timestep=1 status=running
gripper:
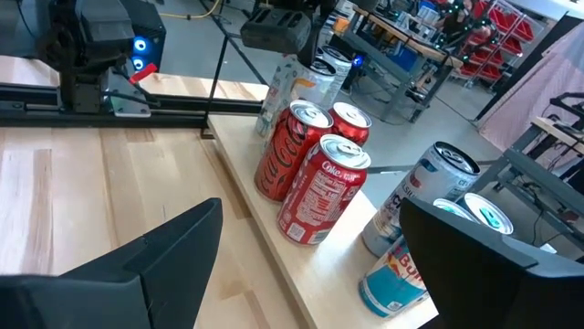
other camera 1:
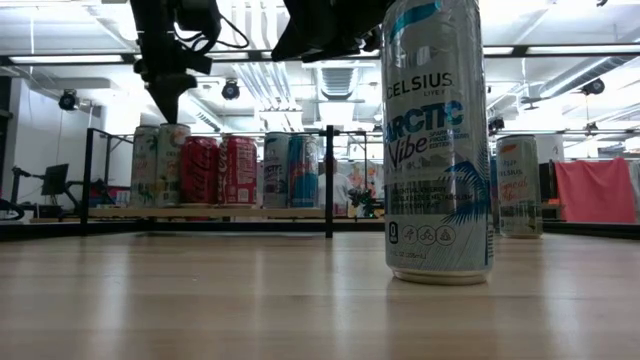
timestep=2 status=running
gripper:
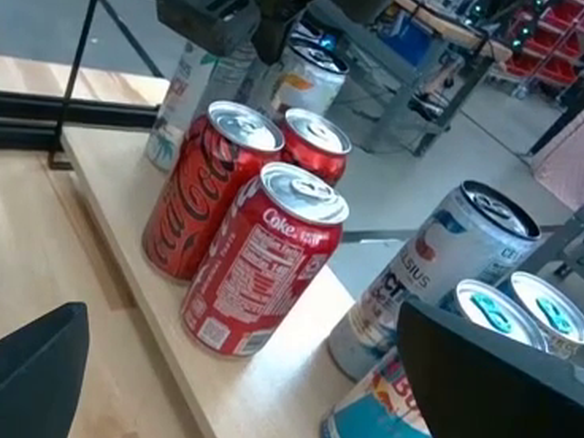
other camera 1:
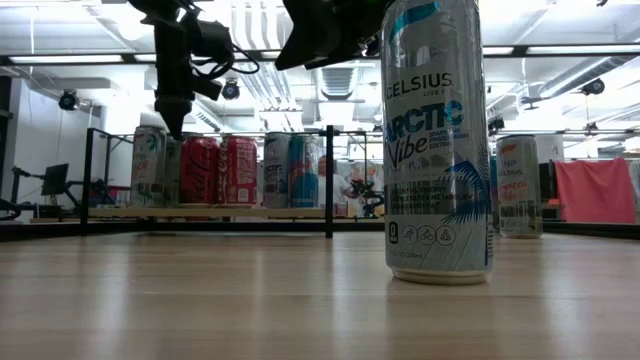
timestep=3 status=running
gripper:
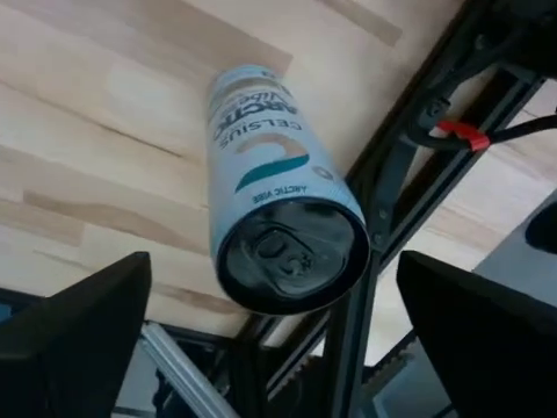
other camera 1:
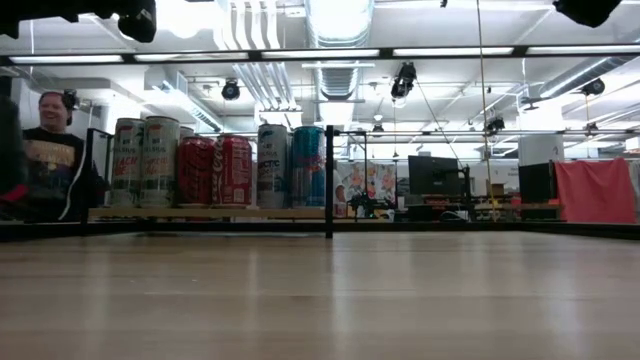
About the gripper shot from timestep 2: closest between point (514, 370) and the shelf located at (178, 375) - Point (514, 370)
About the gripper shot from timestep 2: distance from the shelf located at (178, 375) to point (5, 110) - 1.1 ft
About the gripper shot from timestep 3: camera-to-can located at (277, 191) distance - 0.4 ft
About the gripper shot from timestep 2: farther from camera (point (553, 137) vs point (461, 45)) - Point (553, 137)
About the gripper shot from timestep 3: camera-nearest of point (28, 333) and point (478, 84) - Point (28, 333)
